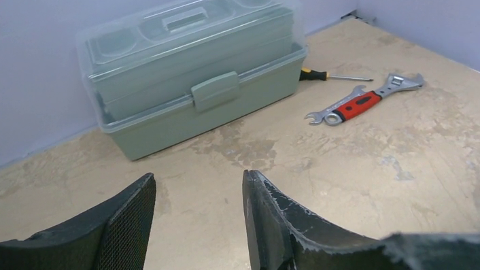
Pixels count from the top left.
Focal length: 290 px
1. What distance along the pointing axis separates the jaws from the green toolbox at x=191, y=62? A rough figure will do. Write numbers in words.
Three hundred thirty-nine millimetres
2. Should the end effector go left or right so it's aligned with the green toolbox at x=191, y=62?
Left
